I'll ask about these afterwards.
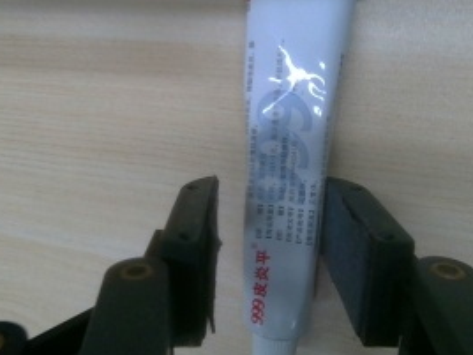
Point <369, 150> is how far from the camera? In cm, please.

About 11.5 centimetres.

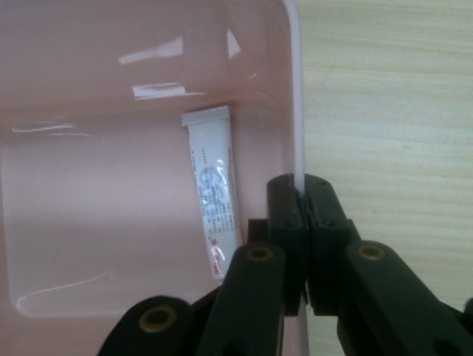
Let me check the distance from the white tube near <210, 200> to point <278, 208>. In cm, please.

Somewhere around 12.9 centimetres.

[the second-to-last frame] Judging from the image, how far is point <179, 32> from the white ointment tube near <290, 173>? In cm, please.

I'd say 5.9 centimetres.

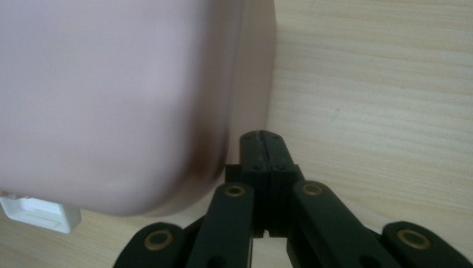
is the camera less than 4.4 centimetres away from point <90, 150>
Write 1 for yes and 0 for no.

0

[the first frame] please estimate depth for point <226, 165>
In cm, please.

Looks like 12.7 centimetres.

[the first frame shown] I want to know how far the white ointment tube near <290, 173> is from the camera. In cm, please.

It's 10.5 centimetres away.

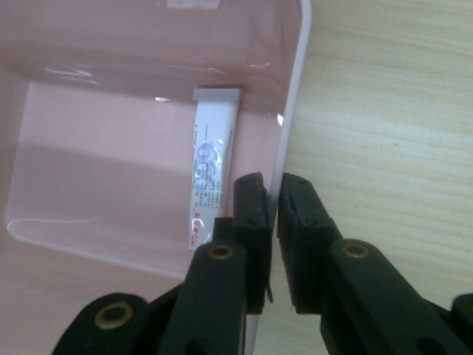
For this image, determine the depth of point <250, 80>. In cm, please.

21.8 centimetres, roughly.

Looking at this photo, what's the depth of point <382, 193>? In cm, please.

21.1 centimetres, roughly.

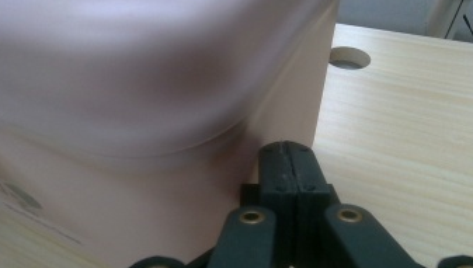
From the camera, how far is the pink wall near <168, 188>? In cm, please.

About 8.4 centimetres from the camera.

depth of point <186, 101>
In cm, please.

Depth: 6.9 centimetres.

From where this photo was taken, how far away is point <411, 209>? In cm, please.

Approximately 18.8 centimetres.

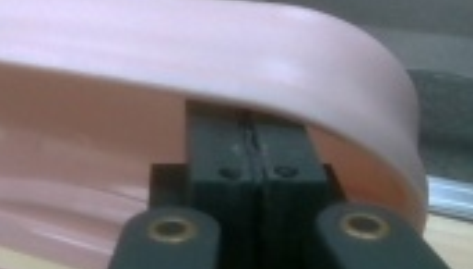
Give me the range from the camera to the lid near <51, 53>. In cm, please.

It's about 10.5 centimetres away.

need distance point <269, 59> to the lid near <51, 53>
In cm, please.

Roughly 4.0 centimetres.

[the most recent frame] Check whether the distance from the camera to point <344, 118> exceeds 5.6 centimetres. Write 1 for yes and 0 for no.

1

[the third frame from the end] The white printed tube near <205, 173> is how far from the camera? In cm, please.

Around 21.4 centimetres.

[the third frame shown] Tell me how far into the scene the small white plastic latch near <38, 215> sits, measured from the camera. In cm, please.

13.5 centimetres from the camera.

